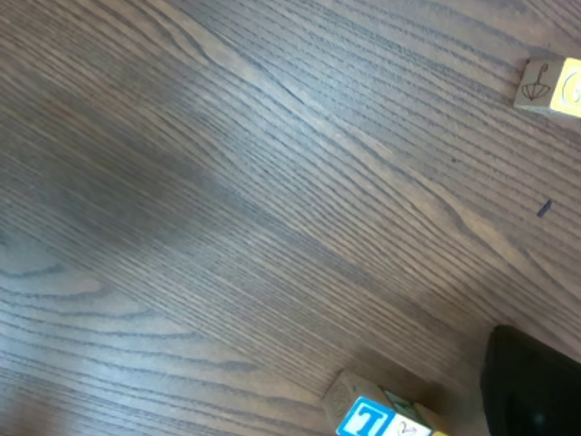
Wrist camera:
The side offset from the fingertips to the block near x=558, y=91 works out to 19 centimeters right.
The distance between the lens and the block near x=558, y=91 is 27 centimeters.
